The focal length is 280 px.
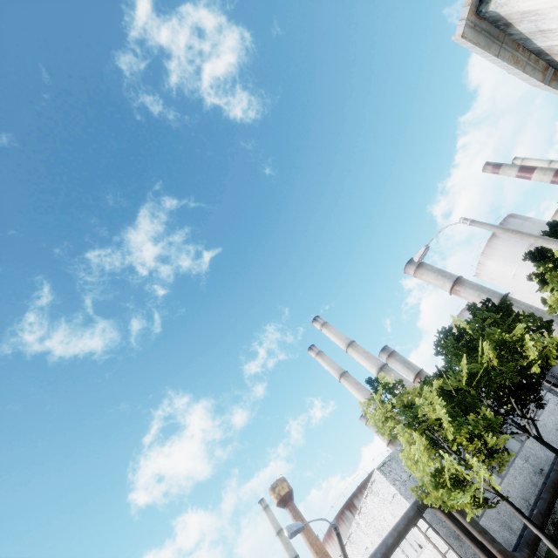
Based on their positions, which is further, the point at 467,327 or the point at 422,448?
the point at 467,327

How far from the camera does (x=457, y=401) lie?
572 inches

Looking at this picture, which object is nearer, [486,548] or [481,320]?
[486,548]

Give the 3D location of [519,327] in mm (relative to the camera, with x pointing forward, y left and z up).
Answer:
(15969, -13748, -2770)

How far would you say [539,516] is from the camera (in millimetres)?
14664

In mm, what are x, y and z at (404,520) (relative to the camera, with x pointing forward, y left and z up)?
(14102, -6324, -12229)

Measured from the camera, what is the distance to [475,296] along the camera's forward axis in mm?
71812

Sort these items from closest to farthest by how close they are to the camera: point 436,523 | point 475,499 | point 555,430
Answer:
1. point 475,499
2. point 436,523
3. point 555,430

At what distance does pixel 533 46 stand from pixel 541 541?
24441mm

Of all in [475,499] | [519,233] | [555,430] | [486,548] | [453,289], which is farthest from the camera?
[453,289]

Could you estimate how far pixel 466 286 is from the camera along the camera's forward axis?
73.5 m

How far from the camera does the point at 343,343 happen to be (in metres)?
46.5

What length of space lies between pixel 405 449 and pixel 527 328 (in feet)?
43.1

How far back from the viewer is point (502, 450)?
15242 mm

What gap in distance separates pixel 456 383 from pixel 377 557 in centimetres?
921

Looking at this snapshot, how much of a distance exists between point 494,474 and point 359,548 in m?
12.1

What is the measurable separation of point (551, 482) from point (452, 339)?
9321mm

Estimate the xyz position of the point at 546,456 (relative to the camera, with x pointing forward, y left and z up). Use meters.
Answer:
(19.77, -18.93, -12.57)

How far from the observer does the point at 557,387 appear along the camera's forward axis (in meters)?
17.6

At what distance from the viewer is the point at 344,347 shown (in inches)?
1818

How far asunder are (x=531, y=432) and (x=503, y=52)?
17456 mm

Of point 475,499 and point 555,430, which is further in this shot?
point 555,430

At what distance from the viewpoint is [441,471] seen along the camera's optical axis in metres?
12.1
